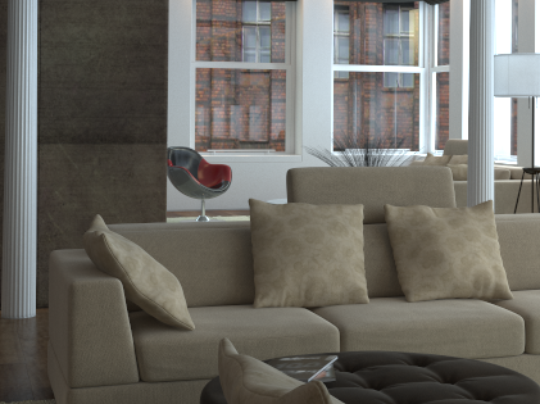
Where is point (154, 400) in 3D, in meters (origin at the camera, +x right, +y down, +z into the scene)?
(-0.41, 0.71, 4.23)

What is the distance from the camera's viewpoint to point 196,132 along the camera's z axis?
571 inches

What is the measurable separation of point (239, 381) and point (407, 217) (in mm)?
3153

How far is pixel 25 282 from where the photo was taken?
22.3ft

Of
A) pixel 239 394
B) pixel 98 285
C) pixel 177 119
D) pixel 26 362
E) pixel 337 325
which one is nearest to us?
pixel 239 394

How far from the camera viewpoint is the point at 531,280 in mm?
5149

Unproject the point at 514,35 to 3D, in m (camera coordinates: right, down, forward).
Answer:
(2.81, -1.91, 12.81)

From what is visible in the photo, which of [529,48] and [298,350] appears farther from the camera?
[529,48]

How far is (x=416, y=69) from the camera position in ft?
49.8

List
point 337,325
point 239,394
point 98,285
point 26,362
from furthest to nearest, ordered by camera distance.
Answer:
1. point 26,362
2. point 337,325
3. point 98,285
4. point 239,394

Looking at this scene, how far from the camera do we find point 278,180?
14.5 m

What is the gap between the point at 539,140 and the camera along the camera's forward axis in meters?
11.7

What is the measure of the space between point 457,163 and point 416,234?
6390 mm

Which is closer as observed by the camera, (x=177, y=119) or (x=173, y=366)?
(x=173, y=366)

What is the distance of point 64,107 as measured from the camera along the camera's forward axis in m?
7.09

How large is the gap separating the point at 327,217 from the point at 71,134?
2.70 meters

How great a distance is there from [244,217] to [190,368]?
8.87 meters

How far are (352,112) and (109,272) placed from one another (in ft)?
36.0

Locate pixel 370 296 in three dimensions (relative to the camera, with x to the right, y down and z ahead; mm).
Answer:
(435, 410, 4964)

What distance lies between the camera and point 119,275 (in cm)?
420

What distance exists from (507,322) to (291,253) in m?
0.92

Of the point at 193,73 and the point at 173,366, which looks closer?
the point at 173,366

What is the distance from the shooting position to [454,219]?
5.04 metres
